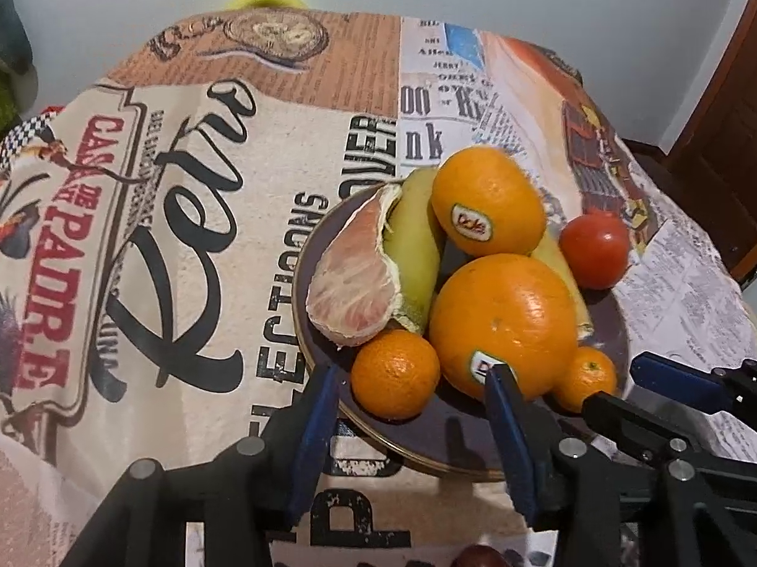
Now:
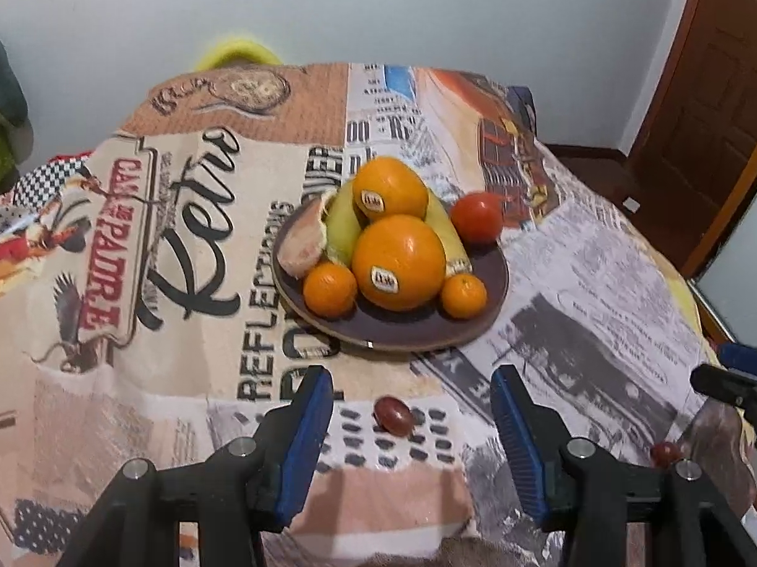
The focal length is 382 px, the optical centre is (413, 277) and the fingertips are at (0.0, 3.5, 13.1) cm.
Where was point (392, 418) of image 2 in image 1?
out of view
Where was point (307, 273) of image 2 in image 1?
[361, 347]
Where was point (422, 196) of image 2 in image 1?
[539, 220]
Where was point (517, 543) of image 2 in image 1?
out of view
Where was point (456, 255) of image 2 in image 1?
[581, 317]
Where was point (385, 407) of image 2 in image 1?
[472, 560]
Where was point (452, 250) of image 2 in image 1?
[578, 310]
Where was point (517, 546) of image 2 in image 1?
out of view
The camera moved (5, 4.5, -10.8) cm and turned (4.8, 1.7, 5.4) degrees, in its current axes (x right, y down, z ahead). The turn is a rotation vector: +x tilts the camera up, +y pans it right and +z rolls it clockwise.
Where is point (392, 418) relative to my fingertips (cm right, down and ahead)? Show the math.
Same point in image 1: out of view, so can't triangulate
Estimated depth: about 21.2 cm
Right of the camera: about -1.2 cm
Down from the camera: about 8.3 cm
Offset = (right, down, depth) - fingertips = (-1.2, 8.3, 21.2) - (0.0, 3.5, 13.1) = (-1.2, 4.8, 8.1) cm
Would closing now pinch that exact spot? no
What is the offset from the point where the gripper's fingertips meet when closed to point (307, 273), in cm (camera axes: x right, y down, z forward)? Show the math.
Same point in image 1: (361, 347)
Lens distortion: small
Corrected for the turn = (361, 347) rotated by (-4.8, -1.7, -5.4) degrees = (357, 386)
Shift in y = 386 - 273 = 113 px
Pixels from centre = 386 - 277 = 109 px
Depth = (focal length * move down - pixels from centre * move ahead) / shift = (382 * 4.5 - 109 * (-10.8)) / 113 = (1719 - (-1177.2)) / 113 = 2896.2 / 113 = 25.6 cm
Right of the camera: about -7.3 cm
Down from the camera: about -0.2 cm
Offset = (right, down, depth) - fingertips = (-7.3, -0.2, 25.6) - (0.0, 3.5, 13.1) = (-7.3, -3.7, 12.5) cm
Would closing now pinch that exact spot? no
